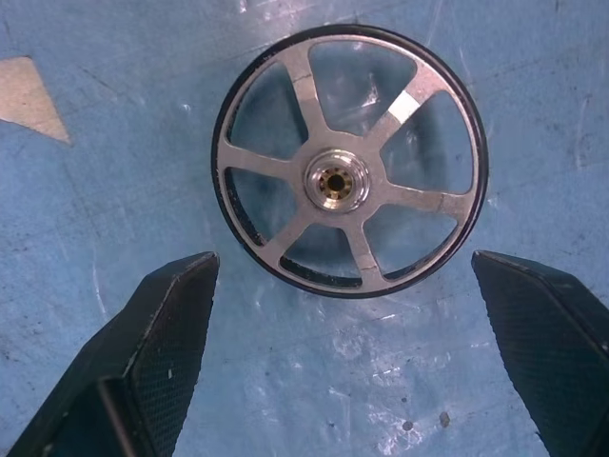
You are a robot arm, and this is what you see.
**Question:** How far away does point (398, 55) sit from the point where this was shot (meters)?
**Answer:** 0.132 meters

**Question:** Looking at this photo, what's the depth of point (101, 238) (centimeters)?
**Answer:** 14.4 centimeters

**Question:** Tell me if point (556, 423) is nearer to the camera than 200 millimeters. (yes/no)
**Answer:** yes

